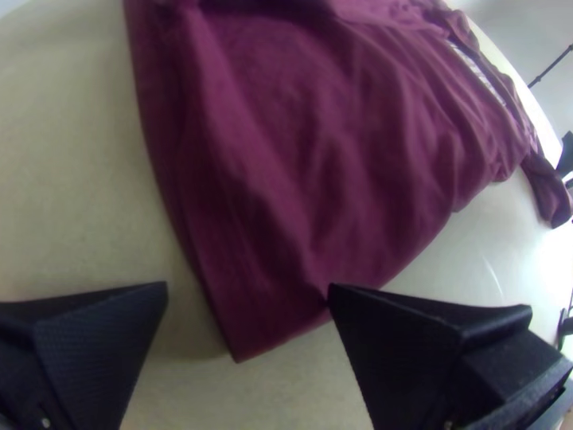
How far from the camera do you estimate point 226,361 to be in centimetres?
10.9

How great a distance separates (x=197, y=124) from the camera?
5.07 inches

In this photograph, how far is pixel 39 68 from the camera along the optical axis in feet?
0.405

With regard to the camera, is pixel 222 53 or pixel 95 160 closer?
pixel 95 160

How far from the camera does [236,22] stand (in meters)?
0.180

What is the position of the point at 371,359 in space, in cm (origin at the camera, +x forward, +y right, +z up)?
(7.5, 2.8, -4.5)

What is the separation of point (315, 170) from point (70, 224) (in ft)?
0.436

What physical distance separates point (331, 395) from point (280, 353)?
38 millimetres

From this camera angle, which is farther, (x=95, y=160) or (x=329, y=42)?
(x=329, y=42)

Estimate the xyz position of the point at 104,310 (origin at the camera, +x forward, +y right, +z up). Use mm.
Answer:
(57, -46, -25)

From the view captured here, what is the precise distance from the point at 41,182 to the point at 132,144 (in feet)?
0.193

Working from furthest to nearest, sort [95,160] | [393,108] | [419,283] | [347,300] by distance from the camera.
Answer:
[393,108], [419,283], [95,160], [347,300]

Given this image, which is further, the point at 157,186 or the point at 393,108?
the point at 393,108

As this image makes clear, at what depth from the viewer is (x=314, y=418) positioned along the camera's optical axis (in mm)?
110

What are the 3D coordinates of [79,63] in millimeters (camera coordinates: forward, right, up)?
(135, -145, 114)

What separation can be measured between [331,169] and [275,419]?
134 millimetres

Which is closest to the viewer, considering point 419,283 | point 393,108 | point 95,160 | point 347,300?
point 347,300

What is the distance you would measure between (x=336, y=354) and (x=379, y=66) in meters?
0.209

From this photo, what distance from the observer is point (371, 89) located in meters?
0.183

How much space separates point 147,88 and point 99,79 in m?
0.042

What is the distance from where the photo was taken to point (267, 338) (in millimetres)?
114

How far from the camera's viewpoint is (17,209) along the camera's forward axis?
9.6 centimetres

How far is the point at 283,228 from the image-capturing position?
0.410 feet
